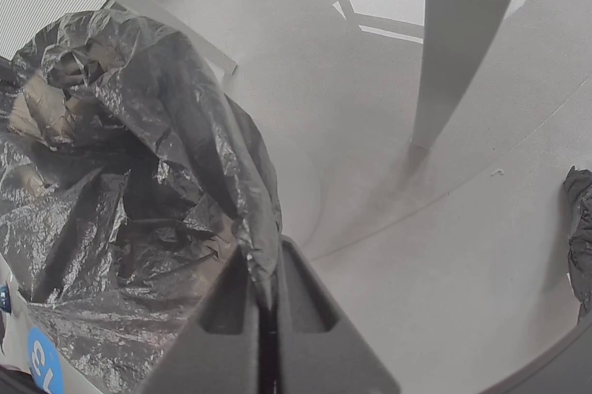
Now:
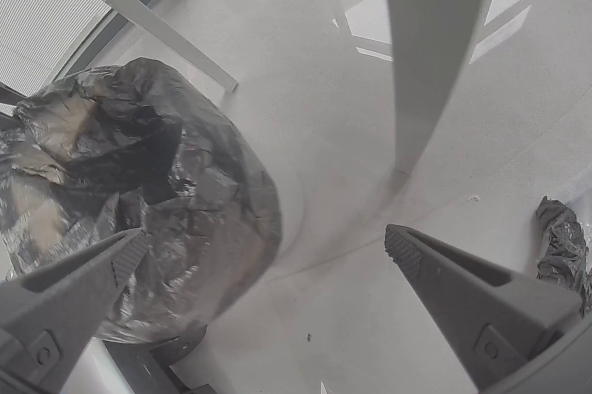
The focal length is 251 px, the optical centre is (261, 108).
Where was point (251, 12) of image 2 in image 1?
out of view
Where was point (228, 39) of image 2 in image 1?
[226, 21]
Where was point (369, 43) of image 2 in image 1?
[372, 20]
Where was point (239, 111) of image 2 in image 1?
[241, 93]
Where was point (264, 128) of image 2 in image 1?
[269, 110]
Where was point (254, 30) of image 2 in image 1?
[253, 9]
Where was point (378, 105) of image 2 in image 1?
[389, 78]
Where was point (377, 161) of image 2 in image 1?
[392, 137]
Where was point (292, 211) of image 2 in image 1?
[303, 196]
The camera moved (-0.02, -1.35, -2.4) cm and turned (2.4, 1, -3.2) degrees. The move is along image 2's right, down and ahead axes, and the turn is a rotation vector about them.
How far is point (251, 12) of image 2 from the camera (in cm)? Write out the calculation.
In image 1: out of view, so can't triangulate
Depth by eye ≈ 53.6 cm
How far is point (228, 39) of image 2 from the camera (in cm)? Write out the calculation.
In image 1: (226, 21)
Lens distortion: small
With the camera's turn undone = (226, 21) rotated by (-2.4, -1, 3.2) degrees = (227, 31)
Disparity in y = 31 - 39 = -8 px, too small to triangulate
Depth by eye ≈ 53.9 cm
